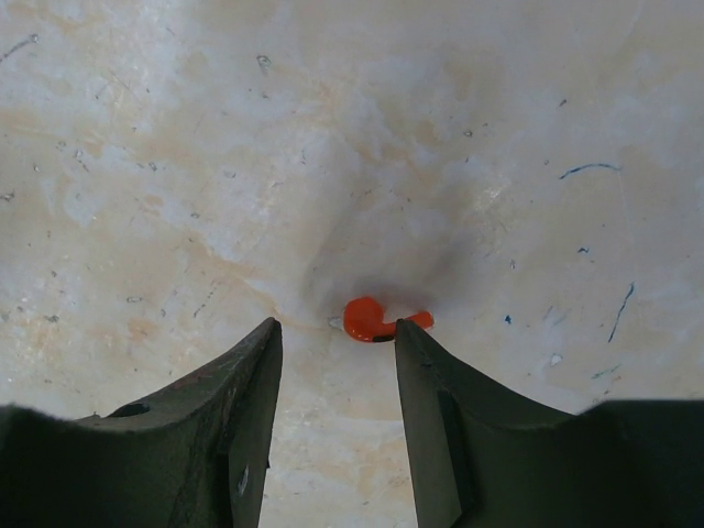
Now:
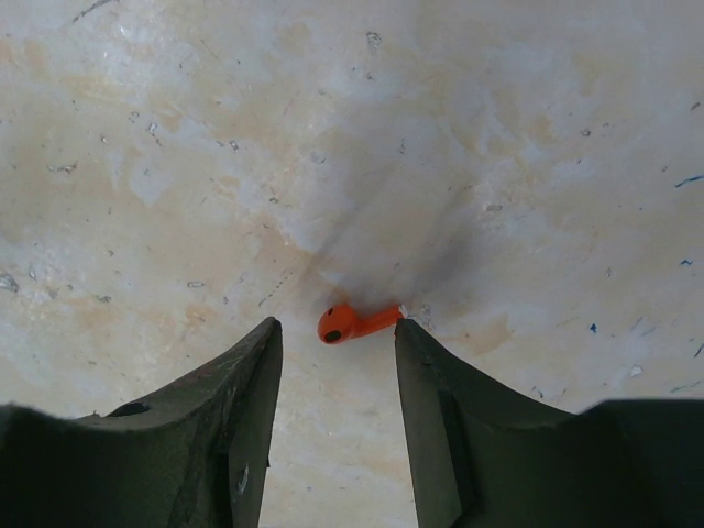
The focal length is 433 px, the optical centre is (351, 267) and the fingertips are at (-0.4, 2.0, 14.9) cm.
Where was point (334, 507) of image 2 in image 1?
[292, 513]
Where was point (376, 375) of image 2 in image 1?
[312, 377]
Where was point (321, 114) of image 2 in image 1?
[227, 133]
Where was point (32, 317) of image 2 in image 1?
out of view
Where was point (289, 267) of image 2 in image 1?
[217, 278]
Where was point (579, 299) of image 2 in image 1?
[490, 292]
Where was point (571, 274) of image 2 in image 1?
[478, 268]
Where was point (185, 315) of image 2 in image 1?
[128, 329]
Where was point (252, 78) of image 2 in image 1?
[161, 104]
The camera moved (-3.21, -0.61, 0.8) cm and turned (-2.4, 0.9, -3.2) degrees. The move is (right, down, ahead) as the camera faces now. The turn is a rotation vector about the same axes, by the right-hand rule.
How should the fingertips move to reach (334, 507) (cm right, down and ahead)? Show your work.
Same point in image 1: (292, 513)
Lens distortion: small
Corrected for the turn = (292, 513) rotated by (2.4, -0.9, 3.2) degrees = (274, 486)
Shift in x = 274 − 334 = -60 px
Pixels from centre = 274 − 351 = -77 px
Depth = (focal length × move right − pixels from centre × move ahead) / shift = (433 × (-3.21) − (-77) × 0.8) / (-60) = (-1389.93 − (-61.6)) / (-60) = -1328.33 / (-60) = 22.1 cm
Right of the camera ≈ -0.9 cm
Down from the camera ≈ 12.4 cm
Offset = (right, down, depth) − fingertips = (-0.9, 12.4, 22.1) − (-0.4, 2.0, 14.9) = (-0.5, 10.4, 7.2) cm
Between the fingers? no
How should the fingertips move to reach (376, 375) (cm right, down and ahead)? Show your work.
Same point in image 1: (312, 377)
Lens distortion: small
Corrected for the turn = (312, 377) rotated by (2.4, -0.9, 3.2) degrees = (300, 356)
Shift in x = 300 − 376 = -76 px
Pixels from centre = 300 − 351 = -51 px
Depth = (focal length × move right − pixels from centre × move ahead) / shift = (433 × (-3.21) − (-51) × 0.8) / (-76) = (-1389.93 − (-40.8)) / (-76) = -1349.13 / (-76) = 17.8 cm
Right of the camera = (x − centre x) × depth / focal length = (376 − 351) × 17.8 / 433 = 1.0 cm
Down from the camera = (y − centre y) × depth / focal length = (375 − 267) × 17.8 / 433 = 4.4 cm
Offset = (right, down, depth) − fingertips = (1.0, 4.4, 17.8) − (-0.4, 2.0, 14.9) = (1.4, 2.4, 2.9) cm
Between the fingers? no
